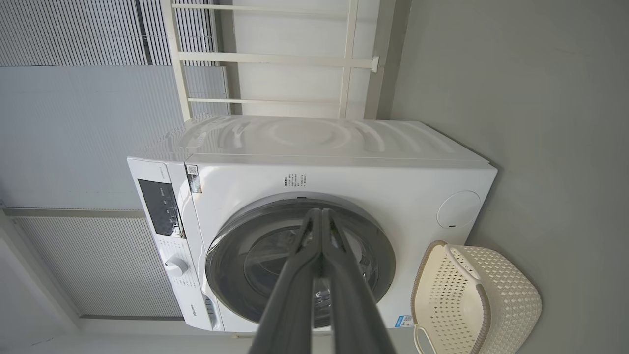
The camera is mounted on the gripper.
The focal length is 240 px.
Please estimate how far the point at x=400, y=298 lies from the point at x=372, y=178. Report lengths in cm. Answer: 40.4 cm.
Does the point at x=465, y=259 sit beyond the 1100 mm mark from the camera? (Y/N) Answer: N.
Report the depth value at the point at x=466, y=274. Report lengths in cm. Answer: 41.3 cm.
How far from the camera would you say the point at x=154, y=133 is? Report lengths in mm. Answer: 1218 mm.
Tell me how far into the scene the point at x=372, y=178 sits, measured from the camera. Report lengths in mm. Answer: 483 mm.
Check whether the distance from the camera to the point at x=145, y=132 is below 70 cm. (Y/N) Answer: N.
